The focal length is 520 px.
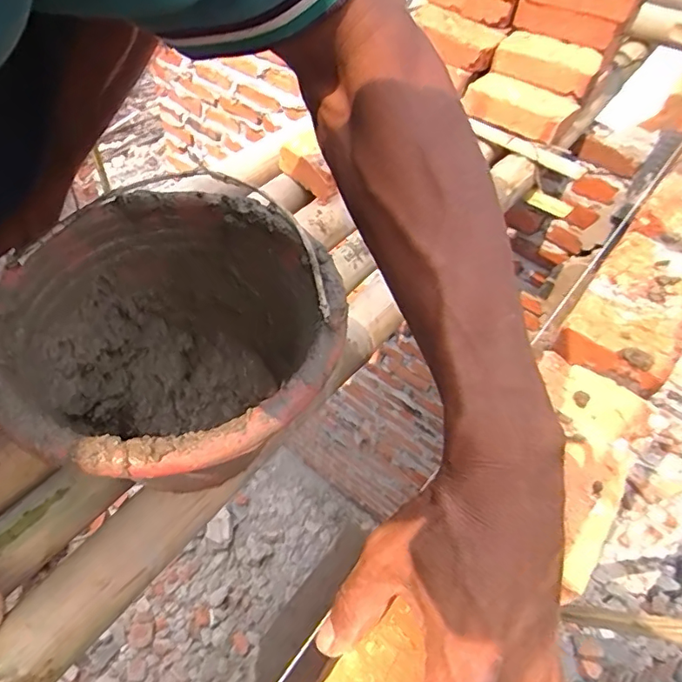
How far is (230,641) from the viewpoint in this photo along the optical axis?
208.3 centimetres

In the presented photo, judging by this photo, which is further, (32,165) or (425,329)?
(32,165)

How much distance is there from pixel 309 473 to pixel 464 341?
95.83 inches

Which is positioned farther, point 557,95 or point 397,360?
point 397,360

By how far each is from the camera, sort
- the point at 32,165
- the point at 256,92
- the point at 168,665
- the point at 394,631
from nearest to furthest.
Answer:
the point at 394,631 < the point at 32,165 < the point at 256,92 < the point at 168,665

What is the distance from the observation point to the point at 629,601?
2382mm

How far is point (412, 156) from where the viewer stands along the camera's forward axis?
0.859ft

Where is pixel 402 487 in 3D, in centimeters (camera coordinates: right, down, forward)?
(23.6, 58.9, 212.5)

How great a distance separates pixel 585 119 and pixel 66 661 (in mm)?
1021

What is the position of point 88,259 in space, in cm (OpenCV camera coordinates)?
(-21.1, -6.8, 41.0)

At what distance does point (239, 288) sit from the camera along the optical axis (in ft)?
1.54

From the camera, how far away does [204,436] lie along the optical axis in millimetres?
291

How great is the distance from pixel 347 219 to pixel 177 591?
6.825ft

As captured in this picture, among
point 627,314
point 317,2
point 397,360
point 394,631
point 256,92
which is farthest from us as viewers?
point 397,360

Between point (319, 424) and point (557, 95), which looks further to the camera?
point (319, 424)

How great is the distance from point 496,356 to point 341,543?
7.729 ft

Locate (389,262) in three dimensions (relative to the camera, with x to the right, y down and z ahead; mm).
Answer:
(25, -43, 286)

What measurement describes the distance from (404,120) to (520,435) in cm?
16.1

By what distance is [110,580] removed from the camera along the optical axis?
383mm

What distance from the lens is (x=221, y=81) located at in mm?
1476

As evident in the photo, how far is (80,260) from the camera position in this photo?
1.326ft

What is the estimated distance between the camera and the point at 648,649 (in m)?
2.25

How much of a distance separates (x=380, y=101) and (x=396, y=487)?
203.8 cm
